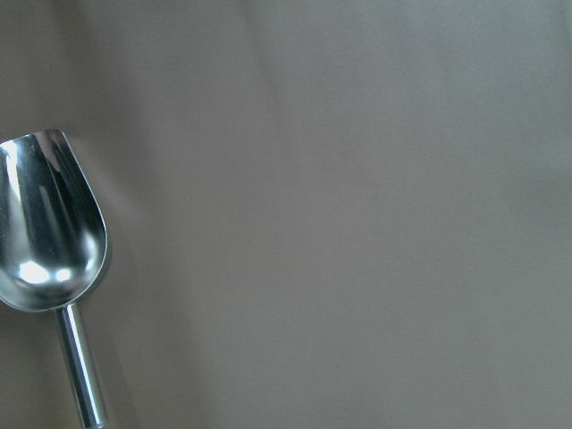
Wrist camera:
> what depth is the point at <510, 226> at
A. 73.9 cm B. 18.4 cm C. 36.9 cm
C
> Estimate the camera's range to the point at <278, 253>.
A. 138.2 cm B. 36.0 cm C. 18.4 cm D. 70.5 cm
B
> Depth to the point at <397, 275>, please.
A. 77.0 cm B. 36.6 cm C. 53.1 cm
B
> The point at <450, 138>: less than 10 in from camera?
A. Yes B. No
B
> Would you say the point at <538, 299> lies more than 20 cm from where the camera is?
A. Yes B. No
A
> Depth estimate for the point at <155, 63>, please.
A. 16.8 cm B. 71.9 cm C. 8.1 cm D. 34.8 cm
D
